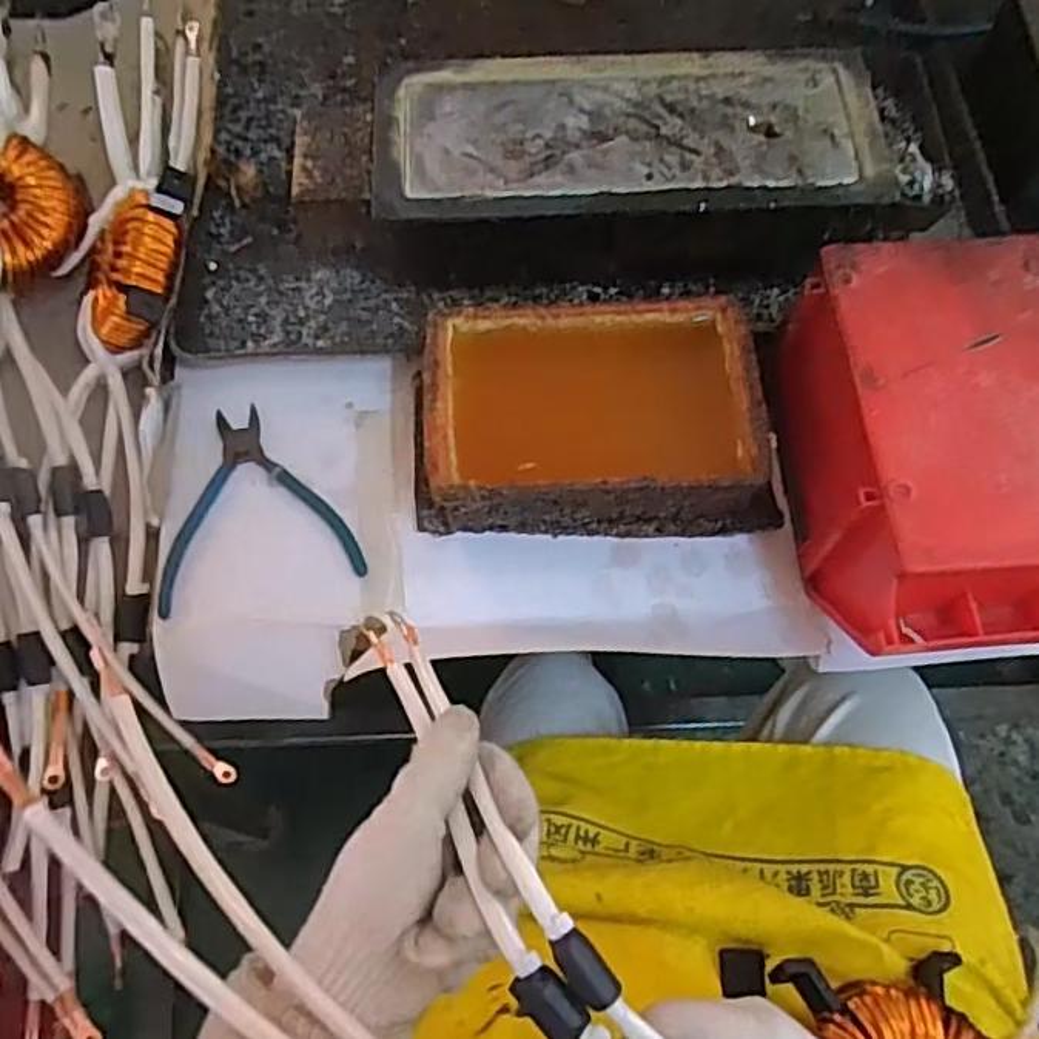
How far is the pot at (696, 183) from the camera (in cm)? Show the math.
Edge pixels: (371, 172), (948, 161)
Physical span across the view ≈ 41.2 cm
Span in pixels = √((948 − 371)² + (172 − 161)²) = 577 px
Focal length ≈ 890 px
Distance = focal length × physical span / span in pixels = 890 × 41.2 / 577 = 63.5 cm
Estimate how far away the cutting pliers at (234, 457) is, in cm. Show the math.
Edge pixels: (253, 405), (164, 619)
Physical span across the view ≈ 15.1 cm
Span in pixels = √((253 − 164)² + (619 − 405)²) = 232 px
Distance = focal length × physical span / span in pixels = 890 × 15.1 / 232 = 57.9 cm
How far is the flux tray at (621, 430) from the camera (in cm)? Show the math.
Edge pixels: (414, 428), (767, 414)
Physical span across the view ≈ 22.4 cm
Span in pixels = √((767 − 414)² + (428 − 414)²) = 353 px
Distance = focal length × physical span / span in pixels = 890 × 22.4 / 353 = 56.5 cm
